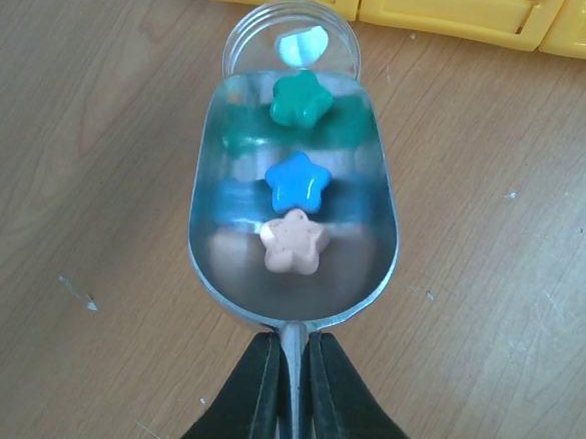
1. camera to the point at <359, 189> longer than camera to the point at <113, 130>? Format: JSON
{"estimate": false}
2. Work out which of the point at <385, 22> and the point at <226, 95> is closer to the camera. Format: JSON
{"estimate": "point at <226, 95>"}
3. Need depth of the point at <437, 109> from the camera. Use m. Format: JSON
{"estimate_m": 0.283}
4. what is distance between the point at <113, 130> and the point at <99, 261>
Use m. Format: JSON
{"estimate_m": 0.102}
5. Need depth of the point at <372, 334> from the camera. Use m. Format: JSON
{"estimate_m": 0.272}
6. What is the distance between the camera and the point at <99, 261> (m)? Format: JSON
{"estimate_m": 0.293}
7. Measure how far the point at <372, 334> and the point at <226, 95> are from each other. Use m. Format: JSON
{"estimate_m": 0.197}
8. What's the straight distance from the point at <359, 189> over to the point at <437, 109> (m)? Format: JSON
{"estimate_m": 0.190}
